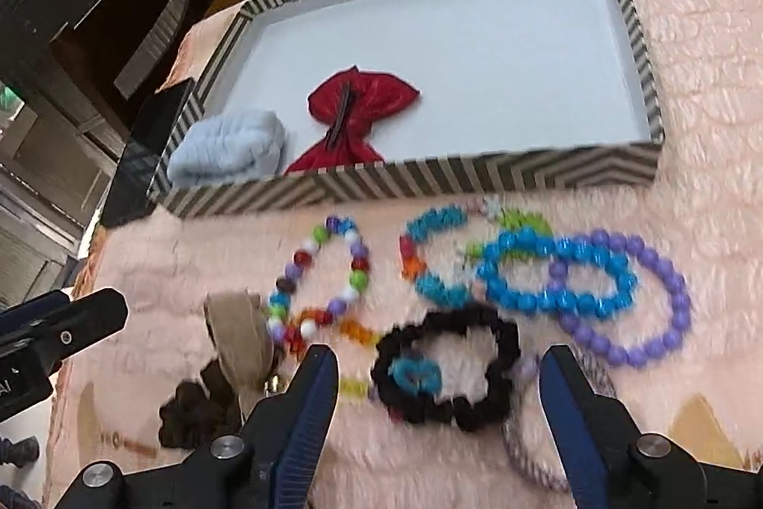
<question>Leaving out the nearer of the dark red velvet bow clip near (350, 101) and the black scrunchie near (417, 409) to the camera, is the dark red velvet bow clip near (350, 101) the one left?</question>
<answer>yes</answer>
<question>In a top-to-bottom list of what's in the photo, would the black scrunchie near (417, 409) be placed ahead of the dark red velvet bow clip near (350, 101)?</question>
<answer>no</answer>
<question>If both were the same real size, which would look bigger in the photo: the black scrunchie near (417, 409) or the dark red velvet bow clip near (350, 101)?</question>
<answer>the black scrunchie</answer>
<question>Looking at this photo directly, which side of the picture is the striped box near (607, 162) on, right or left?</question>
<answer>right</answer>
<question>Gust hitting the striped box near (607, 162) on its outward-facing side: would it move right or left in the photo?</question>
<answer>left</answer>
